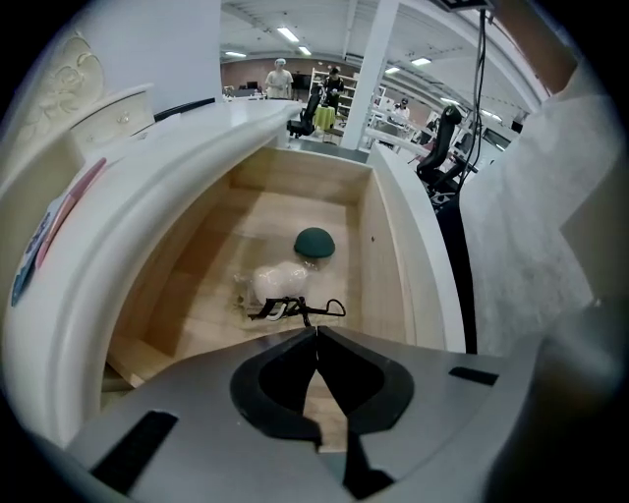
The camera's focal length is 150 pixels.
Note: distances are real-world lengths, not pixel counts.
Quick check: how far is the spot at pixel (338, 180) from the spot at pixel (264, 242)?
roughly 15.5 cm
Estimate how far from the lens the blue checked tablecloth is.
not visible
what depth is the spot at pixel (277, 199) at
roughly 24.9 cm
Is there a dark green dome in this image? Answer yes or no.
yes
